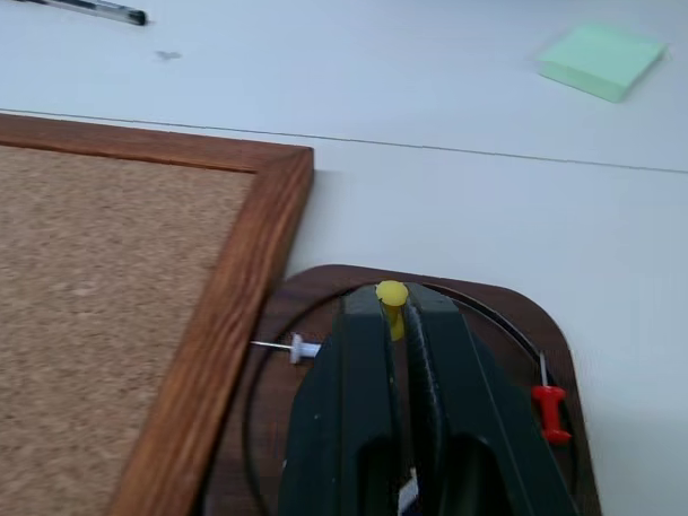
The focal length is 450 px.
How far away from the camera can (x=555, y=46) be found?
262 millimetres

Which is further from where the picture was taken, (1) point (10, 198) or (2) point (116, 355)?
(1) point (10, 198)

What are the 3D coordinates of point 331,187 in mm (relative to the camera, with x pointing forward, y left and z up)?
(191, 5, 30)

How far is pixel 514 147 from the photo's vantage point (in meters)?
0.215

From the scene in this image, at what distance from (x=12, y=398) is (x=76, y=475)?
0.029 metres

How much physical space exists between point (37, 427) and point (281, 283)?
0.072 meters

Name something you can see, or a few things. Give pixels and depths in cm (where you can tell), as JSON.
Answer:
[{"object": "white pushpin", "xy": [292, 348], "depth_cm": 12.3}, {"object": "red pushpin", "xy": [550, 410], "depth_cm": 11.9}, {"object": "table", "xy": [463, 102]}, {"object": "cork board", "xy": [103, 306], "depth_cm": 12.9}, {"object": "tray", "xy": [520, 316], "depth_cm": 13.9}, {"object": "yellow pushpin", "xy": [392, 302], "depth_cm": 9.1}]

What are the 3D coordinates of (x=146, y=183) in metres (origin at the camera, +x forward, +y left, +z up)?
(0.164, 0.074, 0.028)

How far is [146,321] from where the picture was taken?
0.126 m

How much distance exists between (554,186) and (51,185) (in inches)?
8.11

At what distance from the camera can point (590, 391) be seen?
138 mm

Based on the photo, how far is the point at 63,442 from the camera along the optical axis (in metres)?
0.104

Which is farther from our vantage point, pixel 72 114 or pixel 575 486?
pixel 72 114

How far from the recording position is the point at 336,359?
0.070 m

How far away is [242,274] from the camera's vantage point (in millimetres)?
135

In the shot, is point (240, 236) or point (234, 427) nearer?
point (234, 427)

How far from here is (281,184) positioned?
0.163 m

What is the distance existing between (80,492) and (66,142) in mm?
137
